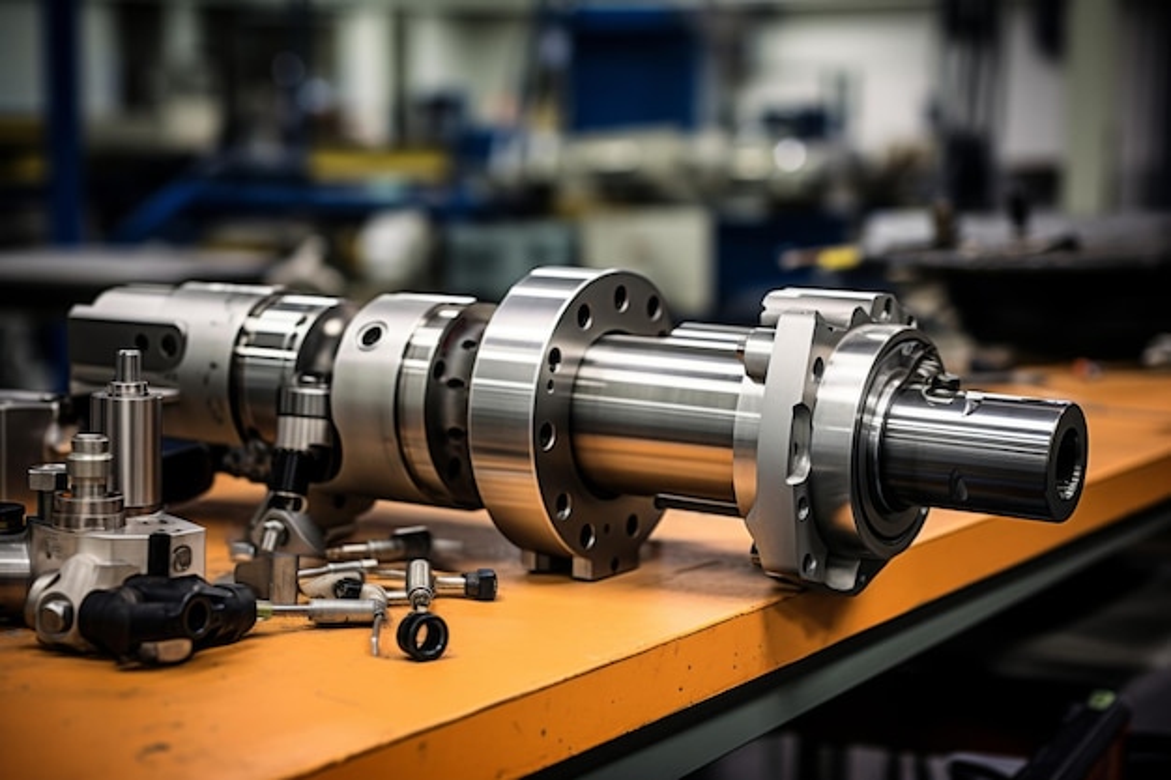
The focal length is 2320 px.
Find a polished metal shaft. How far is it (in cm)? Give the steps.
Pixel: (913, 451)
Opposite edges: (573, 406), (1082, 466)
Size in pixels = sqrt((1082 - 573)**2 + (466 - 406)**2) = 513 px
True size ~ 37.3 cm
Distance from the camera = focal length * true size / size in pixels = 2320 * 37.3 / 513 = 168.7 cm
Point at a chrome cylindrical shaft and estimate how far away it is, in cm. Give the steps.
Pixel: (983, 453)
Opposite edges: (880, 444), (1084, 462)
Size in pixels = sqrt((1084 - 880)**2 + (462 - 444)**2) = 205 px
True size ~ 14.4 cm
Distance from the camera = focal length * true size / size in pixels = 2320 * 14.4 / 205 = 163.0 cm
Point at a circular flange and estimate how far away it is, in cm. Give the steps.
Pixel: (543, 418)
Opposite edges: (554, 268), (554, 556)
Size in pixels = 556 - 268 = 288 px
True size ~ 21.4 cm
Distance from the camera = focal length * true size / size in pixels = 2320 * 21.4 / 288 = 172.4 cm
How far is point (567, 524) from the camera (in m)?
1.73
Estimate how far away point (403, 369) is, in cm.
177.4
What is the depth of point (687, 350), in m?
1.75
